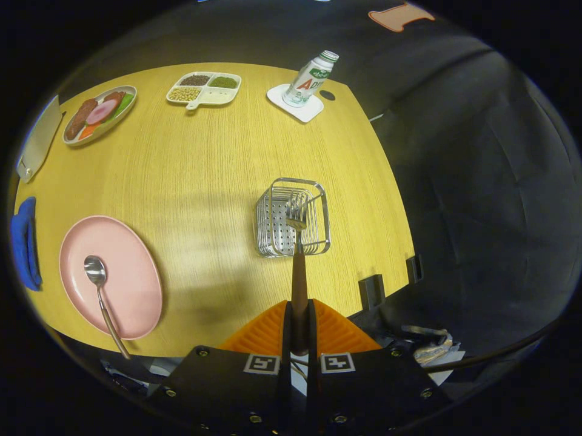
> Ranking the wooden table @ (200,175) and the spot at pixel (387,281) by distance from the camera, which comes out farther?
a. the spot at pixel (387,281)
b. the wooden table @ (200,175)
a.
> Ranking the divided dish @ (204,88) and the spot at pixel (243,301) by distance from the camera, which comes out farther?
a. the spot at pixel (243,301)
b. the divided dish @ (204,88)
b.
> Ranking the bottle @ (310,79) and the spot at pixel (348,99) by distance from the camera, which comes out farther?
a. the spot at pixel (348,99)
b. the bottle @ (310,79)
a.
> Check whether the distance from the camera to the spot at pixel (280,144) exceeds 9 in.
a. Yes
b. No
a.
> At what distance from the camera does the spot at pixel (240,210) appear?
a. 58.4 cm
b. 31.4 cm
b.
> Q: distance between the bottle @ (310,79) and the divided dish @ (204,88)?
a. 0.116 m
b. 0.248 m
b.
